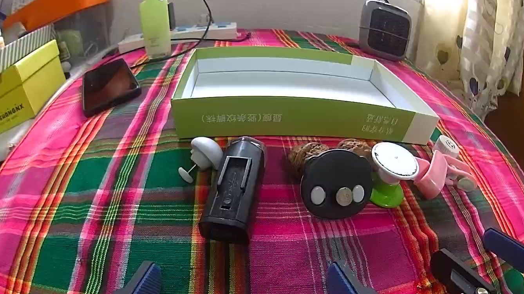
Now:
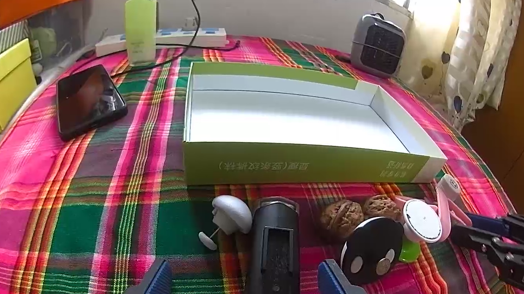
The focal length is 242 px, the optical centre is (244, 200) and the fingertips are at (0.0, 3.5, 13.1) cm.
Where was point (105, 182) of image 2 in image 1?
[116, 141]
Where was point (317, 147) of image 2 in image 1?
[292, 98]
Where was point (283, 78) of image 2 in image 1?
[281, 57]
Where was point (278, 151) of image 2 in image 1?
[253, 103]
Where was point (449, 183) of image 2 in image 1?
[444, 143]
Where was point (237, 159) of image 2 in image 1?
[216, 112]
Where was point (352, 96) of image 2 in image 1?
[351, 72]
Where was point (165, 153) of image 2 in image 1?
[167, 118]
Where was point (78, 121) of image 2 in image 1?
[99, 101]
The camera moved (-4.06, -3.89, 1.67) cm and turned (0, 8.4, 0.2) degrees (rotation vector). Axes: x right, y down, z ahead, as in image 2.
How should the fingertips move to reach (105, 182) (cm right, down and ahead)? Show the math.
Match in image 1: (116, 141)
Lens distortion: too large to triangulate
Depth by eye ≈ 15.4 cm
Right of the camera ≈ -10.1 cm
Down from the camera ≈ -1.3 cm
From the fingertips = (right, down, depth) − fingertips = (-10.1, -1.3, 15.4) − (0.0, 3.5, 13.1) = (-10.1, -4.8, 2.3) cm
Between the fingers? no
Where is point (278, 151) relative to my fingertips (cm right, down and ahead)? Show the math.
Match in image 1: (253, 103)
Lens distortion: small
Corrected for the turn = (253, 103) rotated by (0, -8.4, -0.2) degrees = (217, 103)
Disparity in x = 217 − 278 = -61 px
Pixels from centre = 217 − 244 = -27 px
Depth = (focal length × move right − pixels from centre × move ahead) ÷ disparity = (242 × (-4.06) − (-27) × 1.67) ÷ (-61) = (-982.52 − (-45.09)) ÷ (-61) = -937.43 ÷ (-61) = 15.4 cm
Right of the camera = (x − centre x) × depth ÷ focal length = (278 − 244) × 15.4 ÷ 242 = 2.2 cm
Down from the camera = (y − centre y) × depth ÷ focal length = (151 − 200) × 15.4 ÷ 242 = -3.1 cm
From the fingertips = (right, down, depth) − fingertips = (2.2, -3.1, 15.4) − (0.0, 3.5, 13.1) = (2.2, -6.6, 2.3) cm
Between the fingers? no
